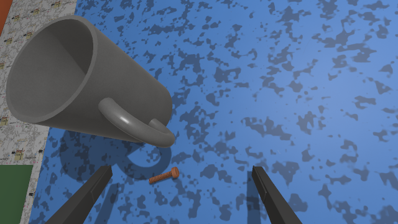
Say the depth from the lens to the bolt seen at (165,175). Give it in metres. 0.163 m.
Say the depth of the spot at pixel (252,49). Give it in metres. 0.180 m.
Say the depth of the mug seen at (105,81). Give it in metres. 0.104 m.
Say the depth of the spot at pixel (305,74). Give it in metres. 0.158 m.
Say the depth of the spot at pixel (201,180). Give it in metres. 0.160 m.
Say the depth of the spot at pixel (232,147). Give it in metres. 0.160 m.
